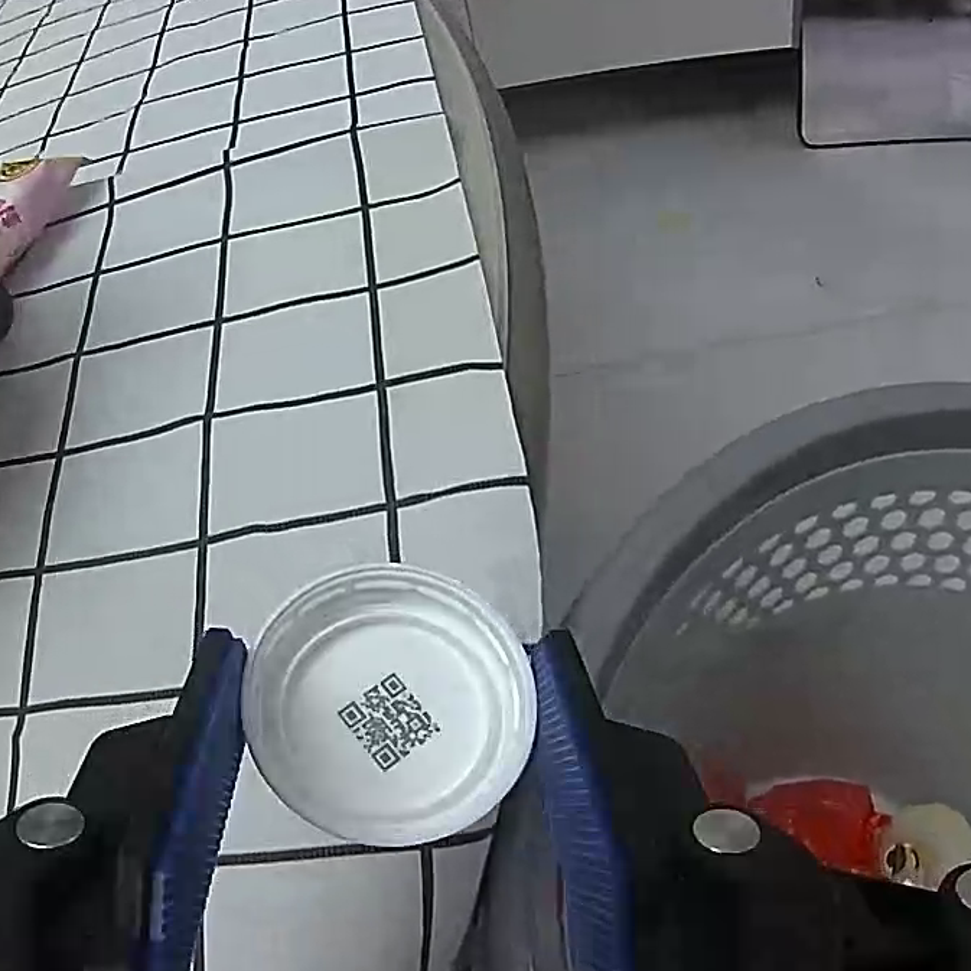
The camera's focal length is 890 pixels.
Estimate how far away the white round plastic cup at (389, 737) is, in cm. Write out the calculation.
True size ≈ 4.1 cm
Edges: (389, 564), (389, 846)
Size in the image = 846 − 564 = 282 px
Distance = focal length × true size / size in the image = 890 × 4.1 / 282 = 12.9 cm
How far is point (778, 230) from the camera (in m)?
1.233
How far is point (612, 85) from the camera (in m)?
1.523
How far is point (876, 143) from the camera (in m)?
1.323
